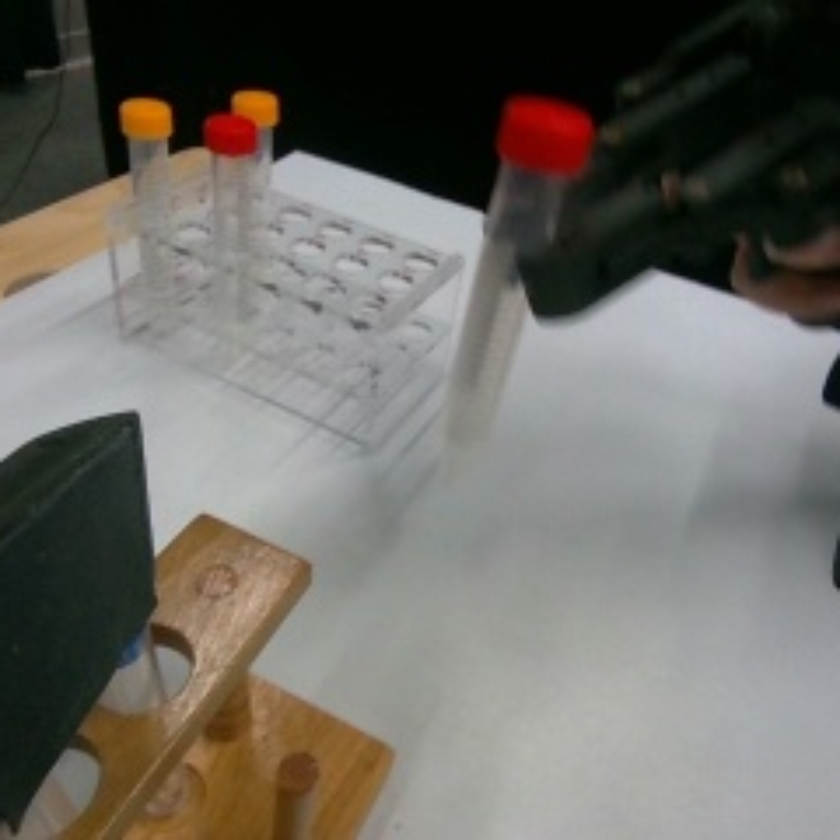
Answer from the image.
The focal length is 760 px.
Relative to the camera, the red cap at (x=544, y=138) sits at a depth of 6.9 inches.
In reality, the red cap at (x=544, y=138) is 0.8 inches wide.
